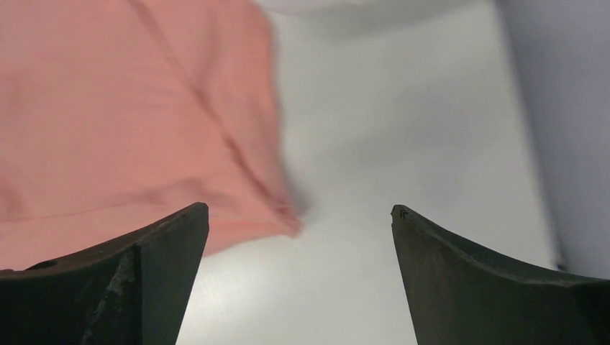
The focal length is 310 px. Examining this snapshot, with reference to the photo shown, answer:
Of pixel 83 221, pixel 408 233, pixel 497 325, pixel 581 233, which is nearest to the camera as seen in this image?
pixel 497 325

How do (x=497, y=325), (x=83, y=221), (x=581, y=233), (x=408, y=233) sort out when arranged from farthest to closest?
(x=581, y=233) → (x=83, y=221) → (x=408, y=233) → (x=497, y=325)

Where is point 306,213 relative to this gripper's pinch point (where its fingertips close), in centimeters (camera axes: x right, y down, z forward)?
(0.1, 2.2, 14.5)

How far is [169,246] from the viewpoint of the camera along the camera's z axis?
0.11 m

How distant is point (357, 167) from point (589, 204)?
23.9cm

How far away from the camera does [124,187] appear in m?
0.28

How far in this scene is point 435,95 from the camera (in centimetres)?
29.4

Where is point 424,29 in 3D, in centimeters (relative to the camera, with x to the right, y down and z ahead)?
(10.6, -13.2, 28.8)

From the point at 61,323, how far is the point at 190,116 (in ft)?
0.78

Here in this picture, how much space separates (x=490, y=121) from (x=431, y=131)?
2.38 inches

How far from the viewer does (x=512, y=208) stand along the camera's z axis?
12.14 inches

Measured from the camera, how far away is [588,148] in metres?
0.30

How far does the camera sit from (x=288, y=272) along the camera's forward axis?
29.8cm

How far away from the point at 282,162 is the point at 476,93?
19.6 cm

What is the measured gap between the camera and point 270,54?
0.28m

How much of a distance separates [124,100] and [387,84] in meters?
0.24

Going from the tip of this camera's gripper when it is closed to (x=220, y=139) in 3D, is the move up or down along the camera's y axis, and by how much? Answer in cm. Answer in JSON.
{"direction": "up", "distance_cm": 4.8}

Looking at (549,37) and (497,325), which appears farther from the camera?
(549,37)

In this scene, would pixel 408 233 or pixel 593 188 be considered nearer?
pixel 408 233

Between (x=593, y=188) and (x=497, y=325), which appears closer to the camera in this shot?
(x=497, y=325)

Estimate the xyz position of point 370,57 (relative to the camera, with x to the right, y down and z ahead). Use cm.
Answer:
(5.5, -10.4, 28.7)

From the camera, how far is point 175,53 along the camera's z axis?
27.5 cm

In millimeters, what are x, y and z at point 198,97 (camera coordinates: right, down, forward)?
(-101, -66, 280)

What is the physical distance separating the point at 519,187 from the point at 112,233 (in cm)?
39.1

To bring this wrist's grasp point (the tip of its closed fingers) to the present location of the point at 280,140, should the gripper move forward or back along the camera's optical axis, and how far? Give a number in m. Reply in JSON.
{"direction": "forward", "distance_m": 0.138}

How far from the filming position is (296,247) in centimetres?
29.6

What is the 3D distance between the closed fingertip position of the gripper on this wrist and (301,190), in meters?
0.14
